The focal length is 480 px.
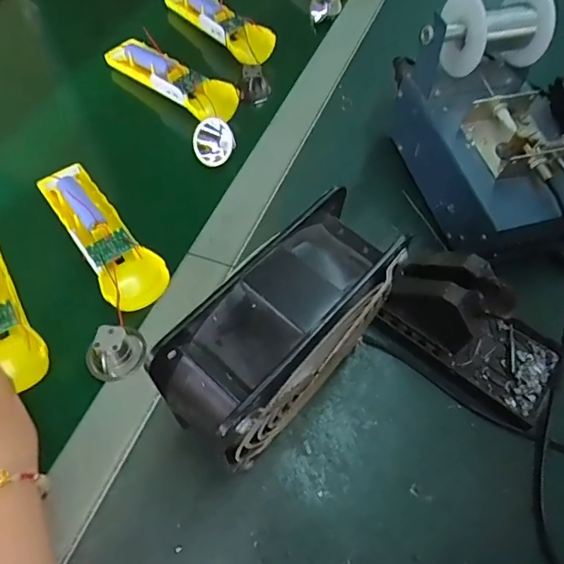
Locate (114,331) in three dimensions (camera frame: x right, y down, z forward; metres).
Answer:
(-0.121, 0.036, 0.343)

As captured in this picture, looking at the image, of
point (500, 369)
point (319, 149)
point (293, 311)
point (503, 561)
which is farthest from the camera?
point (319, 149)

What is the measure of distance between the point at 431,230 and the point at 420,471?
20.0 centimetres

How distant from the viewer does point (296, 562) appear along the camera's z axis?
1.001 feet

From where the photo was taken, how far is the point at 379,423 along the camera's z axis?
0.346m

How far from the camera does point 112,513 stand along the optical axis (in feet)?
1.021

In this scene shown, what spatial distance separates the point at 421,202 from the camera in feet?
1.386

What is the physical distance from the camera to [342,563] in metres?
0.306

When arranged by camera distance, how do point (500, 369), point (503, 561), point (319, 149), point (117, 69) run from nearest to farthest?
point (503, 561)
point (500, 369)
point (319, 149)
point (117, 69)

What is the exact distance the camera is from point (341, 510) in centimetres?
32.1

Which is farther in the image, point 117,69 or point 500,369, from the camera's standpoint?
point 117,69

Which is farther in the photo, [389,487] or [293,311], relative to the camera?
[389,487]

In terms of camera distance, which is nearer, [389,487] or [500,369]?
[389,487]

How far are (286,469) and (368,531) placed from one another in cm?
6.6

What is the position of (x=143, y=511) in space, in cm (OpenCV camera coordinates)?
(-9.0, 14.9, 31.3)

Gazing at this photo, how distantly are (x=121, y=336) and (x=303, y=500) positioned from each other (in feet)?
0.557

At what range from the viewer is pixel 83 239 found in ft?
1.261

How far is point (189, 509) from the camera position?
0.316 m

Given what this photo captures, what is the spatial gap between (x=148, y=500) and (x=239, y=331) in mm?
163

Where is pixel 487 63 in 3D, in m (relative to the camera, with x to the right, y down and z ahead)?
(0.164, -0.175, 0.379)

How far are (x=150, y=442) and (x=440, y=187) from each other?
296 millimetres

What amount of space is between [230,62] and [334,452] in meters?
0.394

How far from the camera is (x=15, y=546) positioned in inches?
9.22
